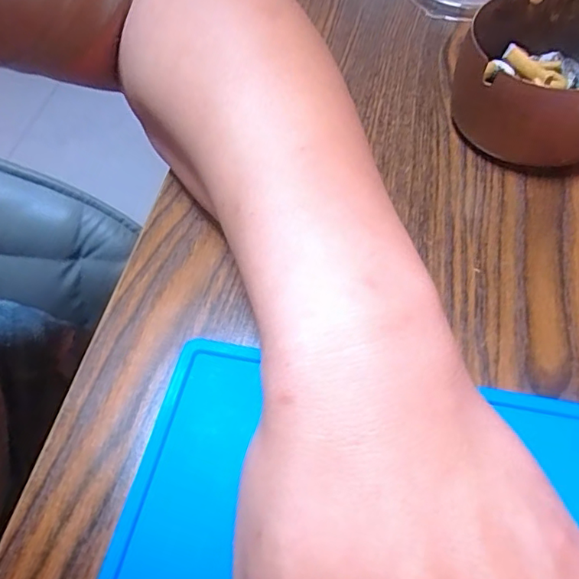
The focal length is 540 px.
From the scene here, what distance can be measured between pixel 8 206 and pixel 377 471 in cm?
50.5

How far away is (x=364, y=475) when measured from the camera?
14.8cm

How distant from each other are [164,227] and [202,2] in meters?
0.10

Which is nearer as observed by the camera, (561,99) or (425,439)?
(425,439)

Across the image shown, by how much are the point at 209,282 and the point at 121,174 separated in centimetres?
122.4

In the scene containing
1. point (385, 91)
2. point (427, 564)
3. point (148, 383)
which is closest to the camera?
point (427, 564)

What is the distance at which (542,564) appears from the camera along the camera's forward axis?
5.87 inches

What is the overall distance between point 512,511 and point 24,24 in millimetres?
269

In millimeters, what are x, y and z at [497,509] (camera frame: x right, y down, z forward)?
(58, 61, 151)

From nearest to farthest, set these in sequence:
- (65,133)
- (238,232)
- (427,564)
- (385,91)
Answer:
(427,564) → (238,232) → (385,91) → (65,133)

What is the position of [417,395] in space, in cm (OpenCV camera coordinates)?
(3.7, 3.0, 15.5)

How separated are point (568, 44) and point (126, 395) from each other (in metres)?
0.29

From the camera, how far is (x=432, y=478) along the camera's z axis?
0.491 ft

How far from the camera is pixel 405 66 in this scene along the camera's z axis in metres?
0.32

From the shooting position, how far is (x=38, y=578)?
19.5cm

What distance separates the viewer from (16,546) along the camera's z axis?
0.658ft

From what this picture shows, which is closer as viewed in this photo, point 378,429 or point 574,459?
point 378,429

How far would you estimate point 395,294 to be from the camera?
0.534ft

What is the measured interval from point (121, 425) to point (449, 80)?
0.833 feet

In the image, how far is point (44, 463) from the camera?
21.6 centimetres

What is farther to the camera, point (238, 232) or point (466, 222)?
point (466, 222)

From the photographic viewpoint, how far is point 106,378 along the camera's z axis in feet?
0.76

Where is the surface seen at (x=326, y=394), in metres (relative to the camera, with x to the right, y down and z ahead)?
(0.010, 0.029, 0.153)
